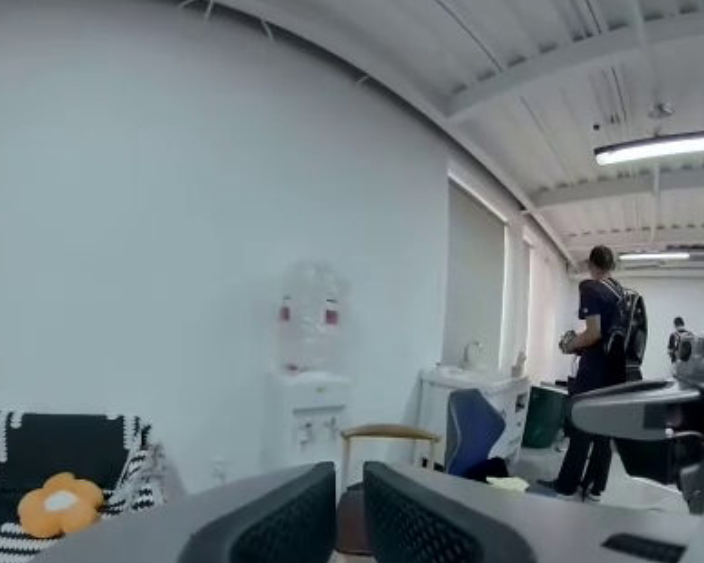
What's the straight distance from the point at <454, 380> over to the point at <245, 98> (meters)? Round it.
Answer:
2.0 metres
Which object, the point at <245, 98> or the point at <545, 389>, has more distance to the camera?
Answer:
the point at <545, 389>
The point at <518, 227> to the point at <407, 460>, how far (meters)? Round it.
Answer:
3.0 metres
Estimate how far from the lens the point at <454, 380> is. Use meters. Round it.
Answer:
1.6 metres
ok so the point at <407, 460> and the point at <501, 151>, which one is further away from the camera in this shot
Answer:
the point at <501, 151>
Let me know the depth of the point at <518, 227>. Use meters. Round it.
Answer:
3.2 metres
